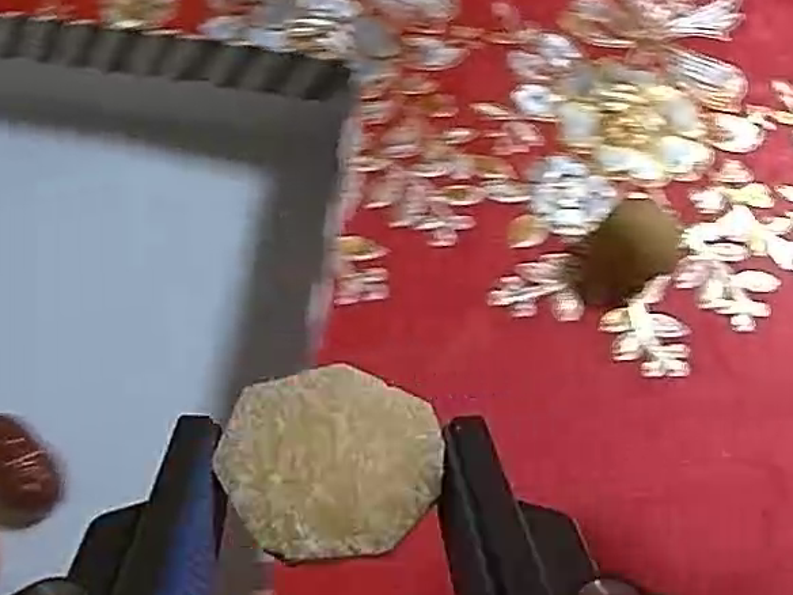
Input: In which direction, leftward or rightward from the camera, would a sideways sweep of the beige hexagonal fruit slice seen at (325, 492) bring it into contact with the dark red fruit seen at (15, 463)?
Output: leftward
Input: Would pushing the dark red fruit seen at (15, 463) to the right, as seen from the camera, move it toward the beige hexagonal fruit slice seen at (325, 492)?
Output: yes
